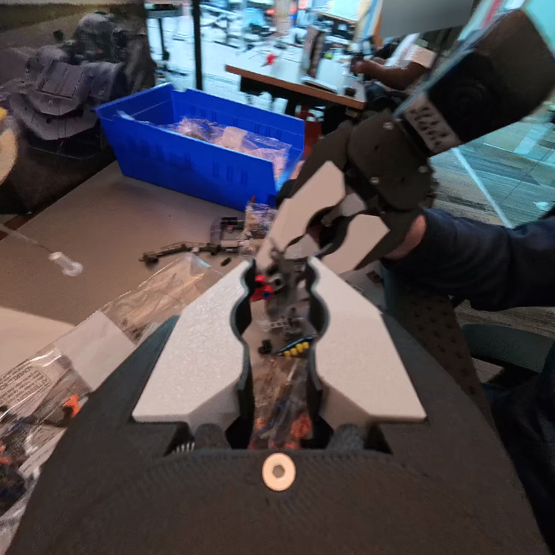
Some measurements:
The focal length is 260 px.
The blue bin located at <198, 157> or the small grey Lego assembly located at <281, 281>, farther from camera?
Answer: The blue bin
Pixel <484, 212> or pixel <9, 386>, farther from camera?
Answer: Pixel <484, 212>
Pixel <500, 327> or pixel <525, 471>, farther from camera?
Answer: Pixel <500, 327>
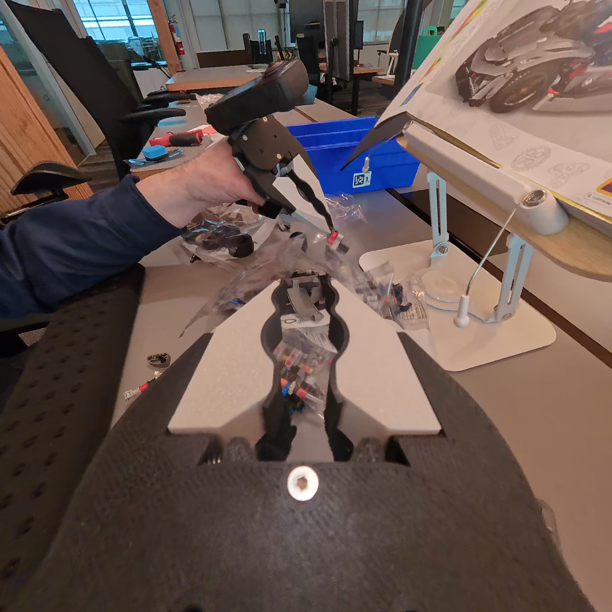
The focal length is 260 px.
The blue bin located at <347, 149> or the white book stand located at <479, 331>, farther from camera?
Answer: The blue bin
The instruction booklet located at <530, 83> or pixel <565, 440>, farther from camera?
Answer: Pixel <565, 440>
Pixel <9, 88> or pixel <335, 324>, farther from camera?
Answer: Pixel <9, 88>
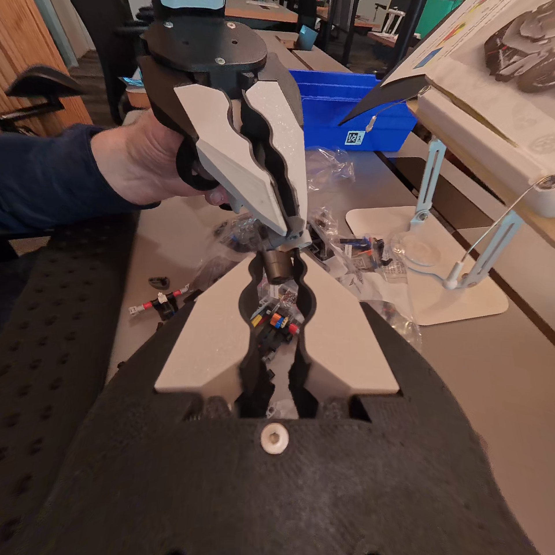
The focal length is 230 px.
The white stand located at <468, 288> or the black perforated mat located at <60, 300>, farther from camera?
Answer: The white stand
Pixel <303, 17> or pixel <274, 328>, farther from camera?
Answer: Pixel <303, 17>
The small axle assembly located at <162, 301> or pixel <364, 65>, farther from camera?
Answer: Pixel <364, 65>
